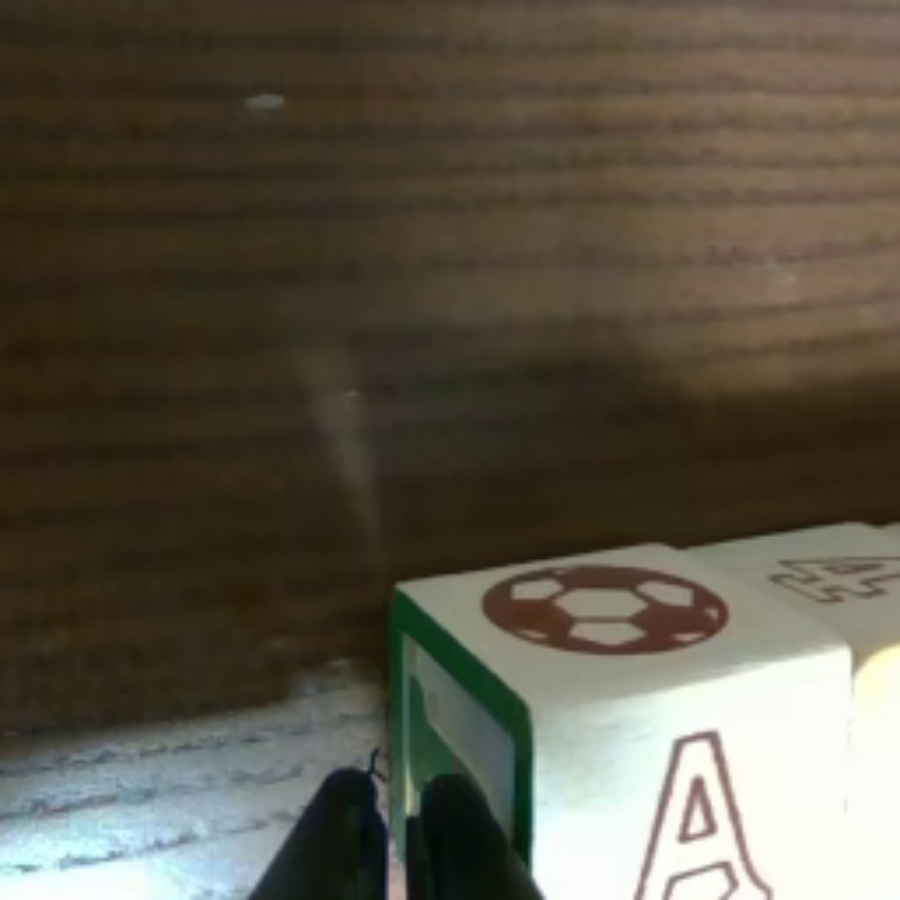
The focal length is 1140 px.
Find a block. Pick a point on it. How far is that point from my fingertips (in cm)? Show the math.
Where the fingertips would meet: at (391, 831), depth ≈ 9.5 cm
Block: at (611, 684), depth ≈ 8.8 cm
Ahead = object depth - fingertip depth = 8.8 - 9.5 = -0.7 cm
Right of the fingertips ≈ 1.7 cm
Down from the fingertips ≈ -1.4 cm
Total distance = √(ahead² + right² + down²) = √((-0.7)² + 1.7² + (-1.4)²) = 2.3 cm
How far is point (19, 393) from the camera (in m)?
0.09
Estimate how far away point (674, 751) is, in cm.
8.8
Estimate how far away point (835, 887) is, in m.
0.10
